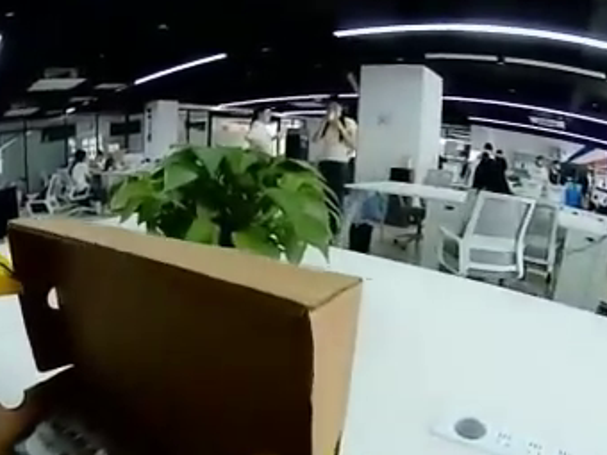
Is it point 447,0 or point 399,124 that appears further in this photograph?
point 399,124

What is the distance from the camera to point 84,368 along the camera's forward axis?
0.30 meters

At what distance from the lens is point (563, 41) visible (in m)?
3.20

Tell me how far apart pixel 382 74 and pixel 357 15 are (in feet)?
5.09

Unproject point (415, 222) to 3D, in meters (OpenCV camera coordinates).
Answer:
(1.300, -0.083, 4.278)

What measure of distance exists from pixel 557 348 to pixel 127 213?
0.81m

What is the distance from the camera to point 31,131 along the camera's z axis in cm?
505.0

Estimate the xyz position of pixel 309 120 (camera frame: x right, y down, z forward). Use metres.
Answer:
(0.102, -1.691, 5.763)

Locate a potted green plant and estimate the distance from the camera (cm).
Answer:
[227, 198], 57.2 cm

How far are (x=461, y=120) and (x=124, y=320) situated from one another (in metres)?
6.81

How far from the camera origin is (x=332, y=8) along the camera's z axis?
3489mm

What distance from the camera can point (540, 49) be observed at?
361.4 cm

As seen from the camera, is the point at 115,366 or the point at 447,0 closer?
the point at 115,366

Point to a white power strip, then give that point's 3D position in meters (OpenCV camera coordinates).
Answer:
(540, 454), at (0.275, 0.244, 0.308)

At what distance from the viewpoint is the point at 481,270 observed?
2.10 metres

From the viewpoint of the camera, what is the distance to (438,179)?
478.0 cm

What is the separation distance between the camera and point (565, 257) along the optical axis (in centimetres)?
236.2

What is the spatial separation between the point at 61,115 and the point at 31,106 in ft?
2.06

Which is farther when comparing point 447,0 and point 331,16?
point 331,16
